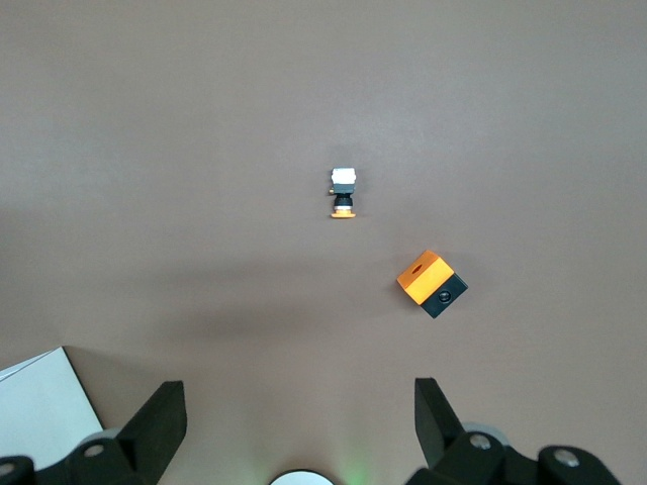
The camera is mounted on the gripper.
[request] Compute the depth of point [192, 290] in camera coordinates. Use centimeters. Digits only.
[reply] 65.7
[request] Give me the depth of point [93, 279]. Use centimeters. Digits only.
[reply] 65.5
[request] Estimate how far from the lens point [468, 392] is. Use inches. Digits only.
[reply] 26.9
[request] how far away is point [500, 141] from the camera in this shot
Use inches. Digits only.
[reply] 24.3
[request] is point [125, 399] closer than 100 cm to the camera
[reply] Yes.
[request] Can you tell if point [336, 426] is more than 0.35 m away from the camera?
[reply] Yes.
